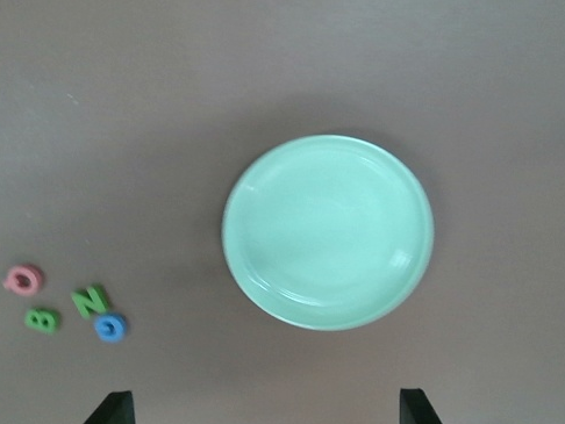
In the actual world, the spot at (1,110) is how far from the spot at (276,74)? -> They're about 26.2cm apart.
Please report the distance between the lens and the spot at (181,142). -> That's 43.5cm.
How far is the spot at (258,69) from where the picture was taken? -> It's roughly 41.2cm from the lens.
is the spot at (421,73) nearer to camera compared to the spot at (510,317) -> yes
